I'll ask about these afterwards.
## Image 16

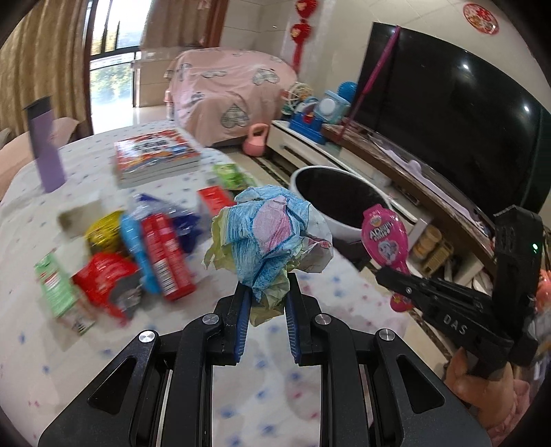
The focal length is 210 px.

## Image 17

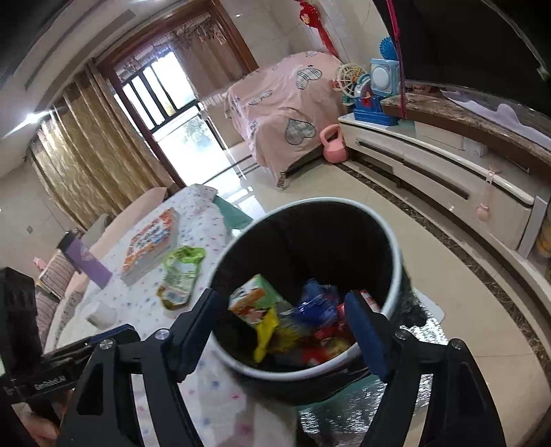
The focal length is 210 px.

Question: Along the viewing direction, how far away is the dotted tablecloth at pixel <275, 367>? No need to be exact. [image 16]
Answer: 17 cm

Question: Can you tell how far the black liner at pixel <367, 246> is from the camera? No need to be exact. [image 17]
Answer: 22 cm

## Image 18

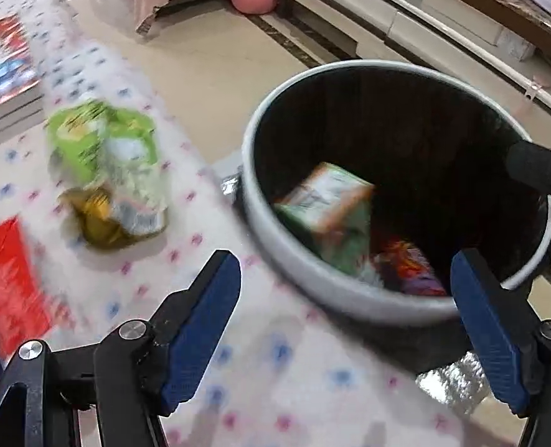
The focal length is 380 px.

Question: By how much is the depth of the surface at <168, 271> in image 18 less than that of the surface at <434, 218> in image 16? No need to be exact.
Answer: 55 cm

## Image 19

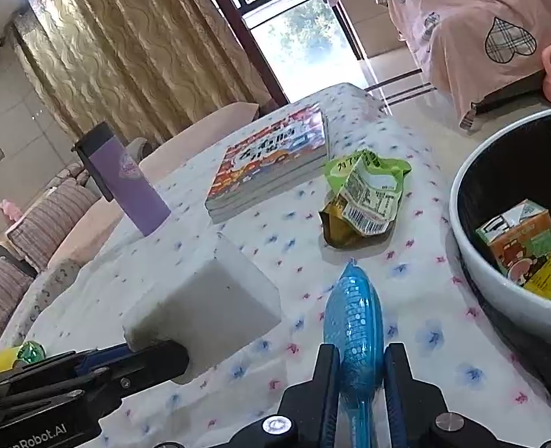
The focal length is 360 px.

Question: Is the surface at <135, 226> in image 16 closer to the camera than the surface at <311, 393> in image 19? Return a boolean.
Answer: False

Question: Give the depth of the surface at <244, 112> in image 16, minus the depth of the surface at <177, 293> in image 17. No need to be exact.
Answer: 109 cm

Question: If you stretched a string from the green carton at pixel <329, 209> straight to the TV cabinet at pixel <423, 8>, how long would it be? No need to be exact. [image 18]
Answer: 84 cm

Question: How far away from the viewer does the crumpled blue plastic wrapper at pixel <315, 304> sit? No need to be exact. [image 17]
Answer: 21 cm

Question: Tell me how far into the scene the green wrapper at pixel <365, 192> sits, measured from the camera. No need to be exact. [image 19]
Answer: 27 cm

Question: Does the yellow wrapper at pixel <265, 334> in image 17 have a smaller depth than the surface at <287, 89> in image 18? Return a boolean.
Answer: True

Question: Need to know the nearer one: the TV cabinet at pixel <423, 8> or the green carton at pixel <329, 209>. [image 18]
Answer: The green carton

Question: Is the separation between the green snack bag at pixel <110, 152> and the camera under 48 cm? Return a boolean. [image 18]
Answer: True

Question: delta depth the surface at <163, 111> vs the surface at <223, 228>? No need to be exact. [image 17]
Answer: 236 cm

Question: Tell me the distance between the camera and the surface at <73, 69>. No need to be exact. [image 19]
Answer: 230 cm

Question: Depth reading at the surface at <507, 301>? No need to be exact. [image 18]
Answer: 8 cm

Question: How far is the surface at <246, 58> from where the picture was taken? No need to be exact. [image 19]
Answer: 218 cm

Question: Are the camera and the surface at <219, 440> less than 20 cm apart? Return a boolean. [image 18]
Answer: True

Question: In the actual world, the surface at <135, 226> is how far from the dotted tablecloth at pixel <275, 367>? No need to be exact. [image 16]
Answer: 20 cm

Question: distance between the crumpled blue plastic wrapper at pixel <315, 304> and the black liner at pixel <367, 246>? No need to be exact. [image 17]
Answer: 8 cm

